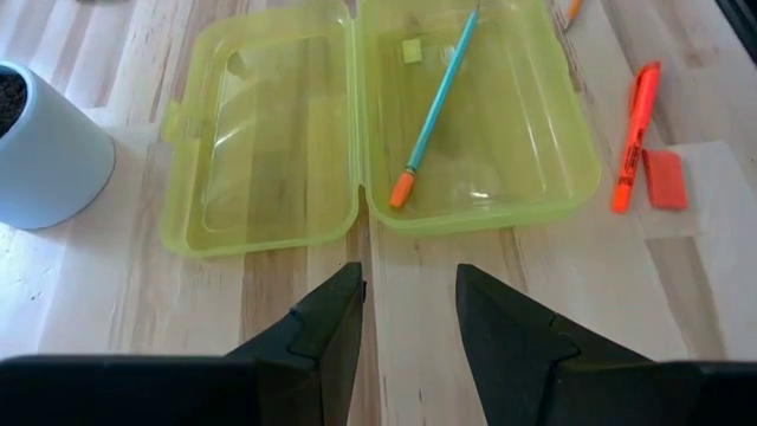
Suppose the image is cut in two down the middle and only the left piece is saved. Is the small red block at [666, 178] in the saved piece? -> No
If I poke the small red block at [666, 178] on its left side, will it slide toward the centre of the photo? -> No
